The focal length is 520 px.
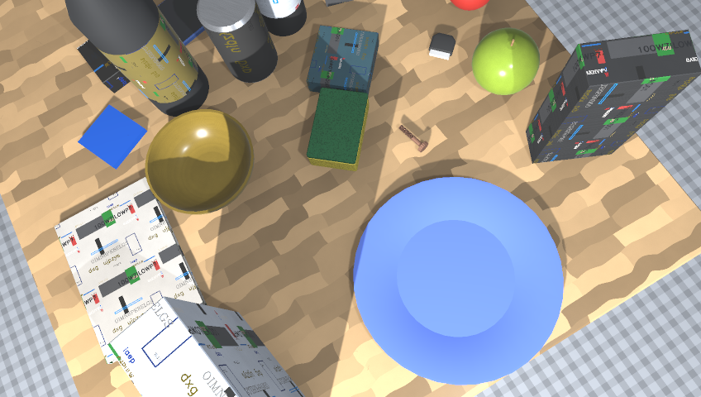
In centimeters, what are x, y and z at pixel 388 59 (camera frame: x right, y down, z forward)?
(4.8, -18.0, 67.4)

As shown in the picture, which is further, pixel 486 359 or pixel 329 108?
pixel 329 108

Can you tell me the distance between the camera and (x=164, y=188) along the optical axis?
626mm

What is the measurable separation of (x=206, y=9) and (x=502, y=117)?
366 millimetres

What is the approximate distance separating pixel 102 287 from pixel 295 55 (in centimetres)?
37.1

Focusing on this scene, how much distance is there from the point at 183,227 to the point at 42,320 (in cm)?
114.1

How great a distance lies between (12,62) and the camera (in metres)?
0.722

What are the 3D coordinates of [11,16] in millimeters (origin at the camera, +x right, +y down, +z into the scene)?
(-483, -259, 744)

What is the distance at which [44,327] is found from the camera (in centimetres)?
149.1

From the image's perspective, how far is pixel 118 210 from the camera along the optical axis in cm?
63.7

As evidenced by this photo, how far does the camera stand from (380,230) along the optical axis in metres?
0.601

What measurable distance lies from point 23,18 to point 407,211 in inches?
23.96

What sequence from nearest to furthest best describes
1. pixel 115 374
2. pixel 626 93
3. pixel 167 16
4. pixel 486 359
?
pixel 626 93
pixel 486 359
pixel 115 374
pixel 167 16

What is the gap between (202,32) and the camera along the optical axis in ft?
2.326

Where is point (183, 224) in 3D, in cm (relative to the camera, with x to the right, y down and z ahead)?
(-20.4, 3.2, 63.7)

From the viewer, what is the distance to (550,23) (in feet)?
5.296

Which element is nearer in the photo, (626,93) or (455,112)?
(626,93)

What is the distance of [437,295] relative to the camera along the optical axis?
584 mm

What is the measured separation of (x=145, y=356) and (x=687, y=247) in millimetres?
563

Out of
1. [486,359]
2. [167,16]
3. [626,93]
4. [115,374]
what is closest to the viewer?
[626,93]

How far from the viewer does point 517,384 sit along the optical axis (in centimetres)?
134.4

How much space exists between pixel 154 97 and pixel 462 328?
0.446 meters

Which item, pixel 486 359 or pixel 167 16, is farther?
pixel 167 16
